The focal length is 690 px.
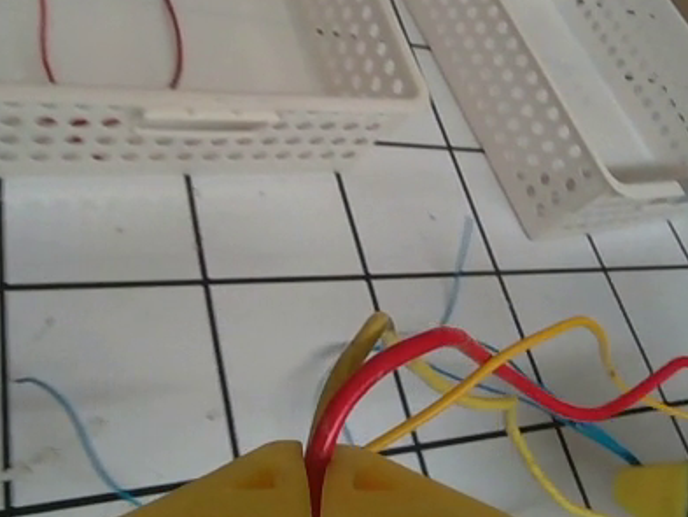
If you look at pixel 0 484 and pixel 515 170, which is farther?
pixel 515 170

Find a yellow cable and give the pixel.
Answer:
(578, 321)

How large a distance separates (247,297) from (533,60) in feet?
0.810

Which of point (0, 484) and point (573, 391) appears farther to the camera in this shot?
point (573, 391)

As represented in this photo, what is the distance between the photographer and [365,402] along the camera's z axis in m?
0.370

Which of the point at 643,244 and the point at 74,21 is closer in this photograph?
the point at 74,21

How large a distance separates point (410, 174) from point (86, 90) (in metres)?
0.240

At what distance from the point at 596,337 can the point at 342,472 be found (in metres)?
0.419

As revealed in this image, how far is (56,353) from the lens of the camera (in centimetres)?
31.0

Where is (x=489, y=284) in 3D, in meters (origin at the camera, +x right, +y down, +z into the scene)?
(0.092, 0.017, 0.452)

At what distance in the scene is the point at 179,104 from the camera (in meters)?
0.305

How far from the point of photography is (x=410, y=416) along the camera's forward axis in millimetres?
378

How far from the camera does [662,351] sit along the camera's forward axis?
1.623 ft

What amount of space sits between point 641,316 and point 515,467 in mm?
177

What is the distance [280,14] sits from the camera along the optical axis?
19.06 inches

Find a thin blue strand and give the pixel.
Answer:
[84,437]

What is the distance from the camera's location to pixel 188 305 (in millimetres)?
350

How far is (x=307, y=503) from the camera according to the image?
0.076m

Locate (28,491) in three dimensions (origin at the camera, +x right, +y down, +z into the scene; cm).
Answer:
(-12.9, 9.6, 27.9)
